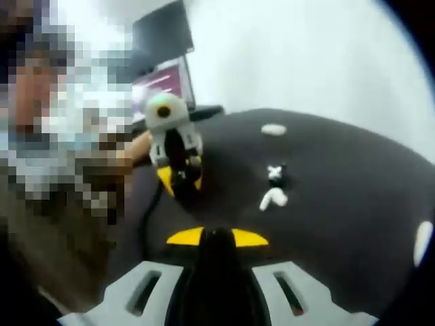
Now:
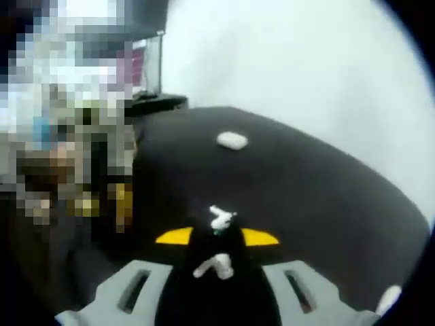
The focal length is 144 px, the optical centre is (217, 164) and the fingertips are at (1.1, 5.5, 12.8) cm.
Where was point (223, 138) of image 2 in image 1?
[265, 129]
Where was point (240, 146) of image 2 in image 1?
[281, 133]
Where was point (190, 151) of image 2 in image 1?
[242, 140]
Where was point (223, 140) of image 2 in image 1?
[266, 130]
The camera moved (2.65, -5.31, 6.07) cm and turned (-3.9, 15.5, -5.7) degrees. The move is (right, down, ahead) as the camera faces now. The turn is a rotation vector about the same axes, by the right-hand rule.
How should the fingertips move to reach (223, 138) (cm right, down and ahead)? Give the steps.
In image 1: (265, 129)
Lens distortion: too large to triangulate
Estimated depth: about 30.3 cm
Right of the camera = (x - centre x) * depth / focal length = (223 - 217) * 30.3 / 144 = 1.3 cm
Down from the camera = (y - centre y) * depth / focal length = (138 - 164) * 30.3 / 144 = -5.5 cm
From the fingertips = (right, down, depth) - fingertips = (1.3, -5.5, 30.3) - (1.1, 5.5, 12.8) = (0.2, -11.0, 17.5) cm
Is that point where the fingertips would close? no
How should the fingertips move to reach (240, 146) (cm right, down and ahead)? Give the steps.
In image 1: (281, 133)
Lens distortion: too large to triangulate
Estimated depth: about 28.8 cm
Right of the camera = (x - centre x) * depth / focal length = (240 - 217) * 28.8 / 144 = 4.6 cm
Down from the camera = (y - centre y) * depth / focal length = (146 - 164) * 28.8 / 144 = -3.6 cm
From the fingertips = (right, down, depth) - fingertips = (4.6, -3.6, 28.8) - (1.1, 5.5, 12.8) = (3.5, -9.1, 16.0) cm
Is that point where the fingertips would close? no
